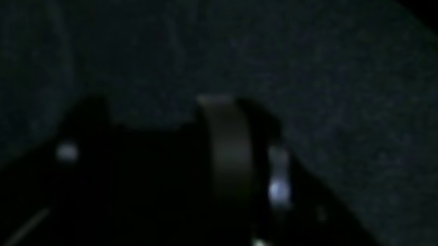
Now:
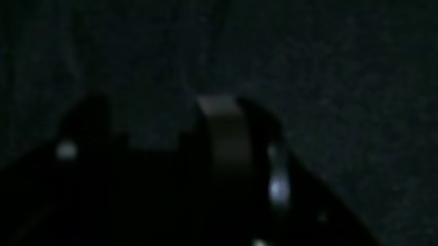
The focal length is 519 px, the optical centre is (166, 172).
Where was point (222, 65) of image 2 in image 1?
[212, 23]
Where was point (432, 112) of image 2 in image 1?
[428, 67]
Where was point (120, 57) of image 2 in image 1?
[108, 17]
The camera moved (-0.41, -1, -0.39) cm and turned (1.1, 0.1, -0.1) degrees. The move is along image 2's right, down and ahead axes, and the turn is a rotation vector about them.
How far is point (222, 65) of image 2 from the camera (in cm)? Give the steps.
Match in image 1: (212, 23)
Lens distortion: small
Corrected for the turn = (212, 23) rotated by (-1.1, -0.1, 0.1) degrees = (211, 34)
Parallax in y = 34 - 65 = -31 px
Pixels from centre = 34 - 172 = -138 px
Depth = (focal length * move down - pixels from centre * move ahead) / parallax = (519 * (-1) - (-138) * (-0.39)) / (-31) = (-519 - 53.82) / (-31) = -572.82 / (-31) = 18.5 cm
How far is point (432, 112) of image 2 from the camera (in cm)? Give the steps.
Match in image 1: (428, 67)
Lens distortion: small
Corrected for the turn = (428, 67) rotated by (-1.1, -0.1, 0.1) degrees = (426, 78)
Parallax in y = 78 - 112 = -34 px
Pixels from centre = 78 - 172 = -94 px
Depth = (focal length * move down - pixels from centre * move ahead) / parallax = (519 * (-1) - (-94) * (-0.39)) / (-34) = (-519 - 36.66) / (-34) = -555.66 / (-34) = 16.3 cm
